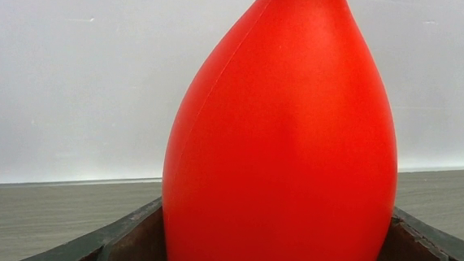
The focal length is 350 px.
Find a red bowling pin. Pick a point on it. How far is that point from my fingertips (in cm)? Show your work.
Where the fingertips would meet: at (271, 206), depth ~ 14.9 cm
Red bowling pin: at (283, 145), depth ~ 8.3 cm
Forward = object depth - fingertip depth = 8.3 - 14.9 = -6.6 cm
Right of the fingertips ~ 0.4 cm
Down from the fingertips ~ -2.2 cm
Straight-line distance = sqrt(forward**2 + right**2 + down**2) = sqrt((-6.6)**2 + 0.4**2 + (-2.2)**2) = 7.0 cm
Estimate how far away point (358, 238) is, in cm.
9.9
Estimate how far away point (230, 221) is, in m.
0.091
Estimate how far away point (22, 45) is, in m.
0.347
